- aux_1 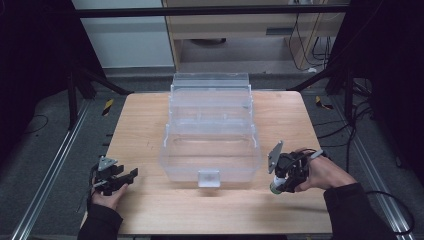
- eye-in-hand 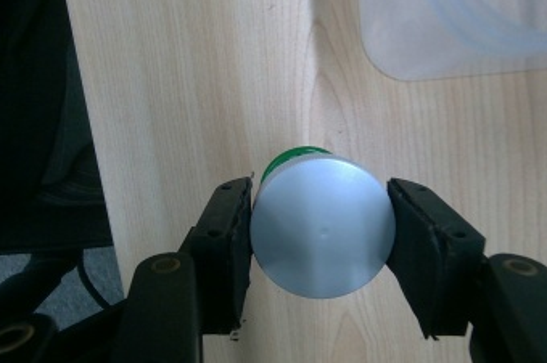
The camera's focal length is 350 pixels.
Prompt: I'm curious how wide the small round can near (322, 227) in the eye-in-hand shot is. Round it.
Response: 4 cm.

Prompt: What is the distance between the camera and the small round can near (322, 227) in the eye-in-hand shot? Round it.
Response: 9 cm.

